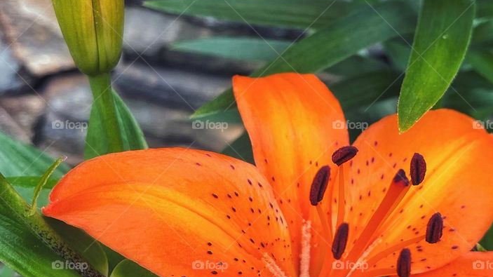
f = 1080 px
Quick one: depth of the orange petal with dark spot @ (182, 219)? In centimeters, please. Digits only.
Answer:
29.8
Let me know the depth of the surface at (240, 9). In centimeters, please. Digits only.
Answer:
46.9
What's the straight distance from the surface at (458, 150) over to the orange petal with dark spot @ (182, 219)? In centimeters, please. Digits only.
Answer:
9.4
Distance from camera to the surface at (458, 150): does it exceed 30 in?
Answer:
No
